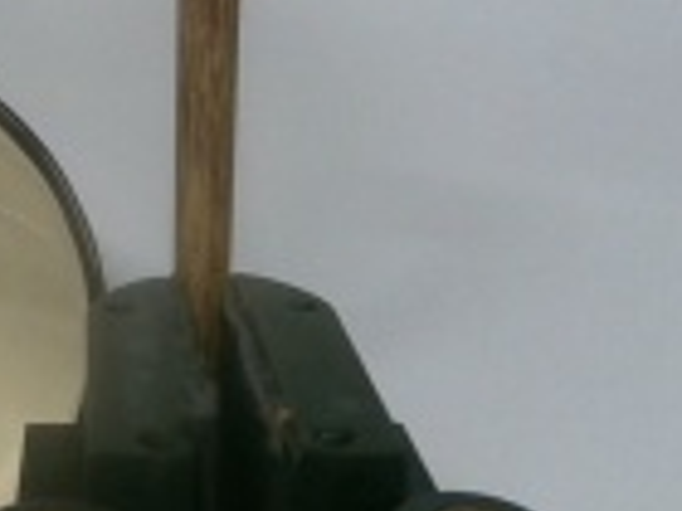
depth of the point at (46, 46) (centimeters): 23.7
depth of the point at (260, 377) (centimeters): 8.9
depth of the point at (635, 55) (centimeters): 25.4
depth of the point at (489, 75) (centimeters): 24.9
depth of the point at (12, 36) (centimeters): 23.6
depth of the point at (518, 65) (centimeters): 25.0
